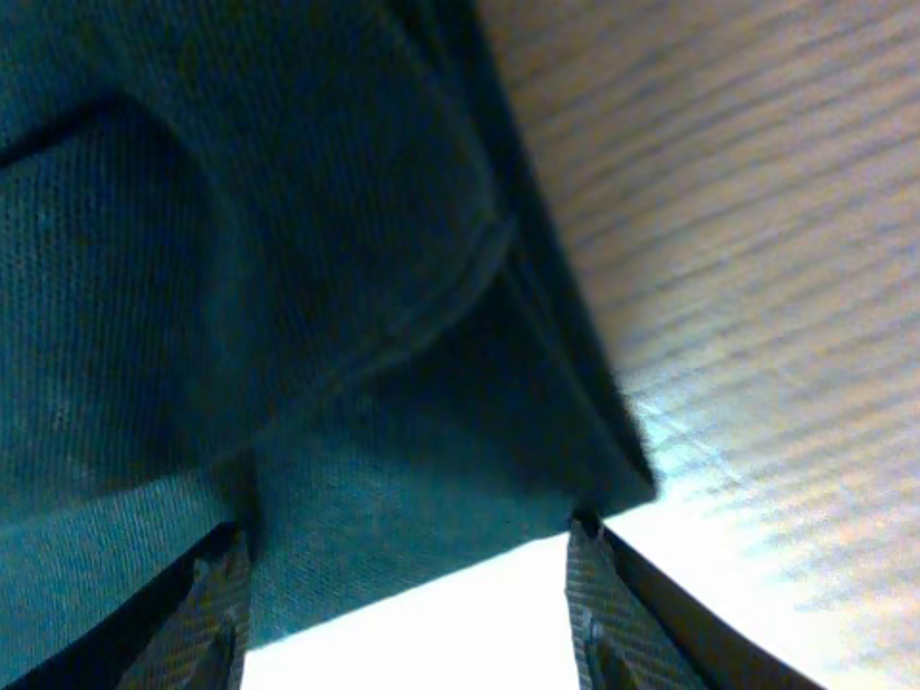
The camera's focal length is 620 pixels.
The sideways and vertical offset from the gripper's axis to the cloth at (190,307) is 3.1 cm left and 3.9 cm up.
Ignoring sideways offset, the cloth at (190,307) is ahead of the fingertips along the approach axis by 1.1 cm.
